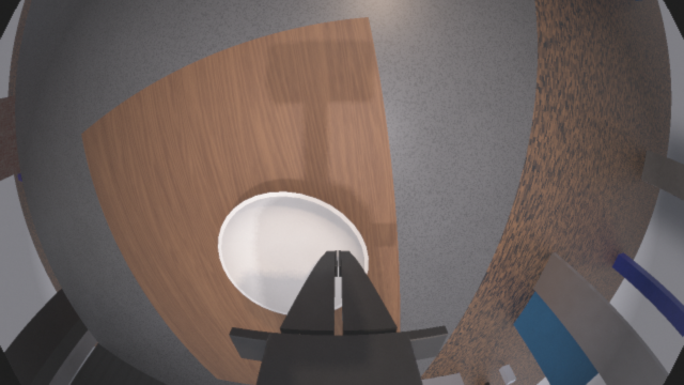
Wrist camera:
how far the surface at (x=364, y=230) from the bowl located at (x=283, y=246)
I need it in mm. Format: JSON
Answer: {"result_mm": 72}
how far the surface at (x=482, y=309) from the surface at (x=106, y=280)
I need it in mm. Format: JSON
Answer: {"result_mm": 1708}
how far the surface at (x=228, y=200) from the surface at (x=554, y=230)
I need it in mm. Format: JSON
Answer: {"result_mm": 1616}
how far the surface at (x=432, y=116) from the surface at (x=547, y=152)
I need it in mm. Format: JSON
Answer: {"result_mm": 1169}
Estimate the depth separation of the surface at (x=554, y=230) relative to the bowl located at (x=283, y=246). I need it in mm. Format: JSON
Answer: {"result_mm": 790}
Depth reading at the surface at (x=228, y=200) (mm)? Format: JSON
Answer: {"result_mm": 185}
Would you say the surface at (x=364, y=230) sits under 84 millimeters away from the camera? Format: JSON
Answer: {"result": false}
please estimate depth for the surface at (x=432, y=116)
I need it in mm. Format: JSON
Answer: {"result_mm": 165}
